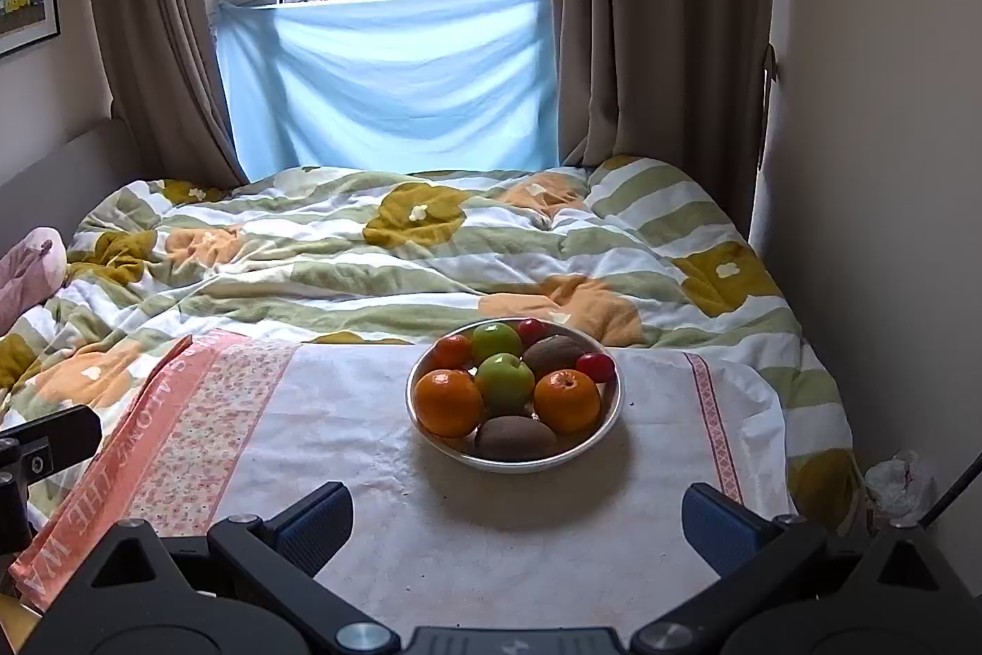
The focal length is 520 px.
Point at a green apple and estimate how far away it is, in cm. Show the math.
Position in the image: (504, 381)
Edge pixels: (481, 394), (532, 374)
Size in pixels = sqrt((532 - 481)^2 + (394 - 374)^2) = 55 px
Real size ≈ 4.8 cm
Distance from the camera = focal length * real size / size in pixels = 520 * 4.8 / 55 = 45.4 cm
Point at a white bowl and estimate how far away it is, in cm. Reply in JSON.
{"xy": [613, 418], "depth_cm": 43.9}
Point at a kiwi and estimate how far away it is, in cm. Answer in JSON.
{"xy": [514, 438], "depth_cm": 41.8}
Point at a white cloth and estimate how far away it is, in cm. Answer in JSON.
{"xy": [520, 535], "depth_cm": 39.3}
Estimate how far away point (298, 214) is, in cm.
125.5
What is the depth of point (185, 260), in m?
1.087
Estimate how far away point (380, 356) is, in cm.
56.9
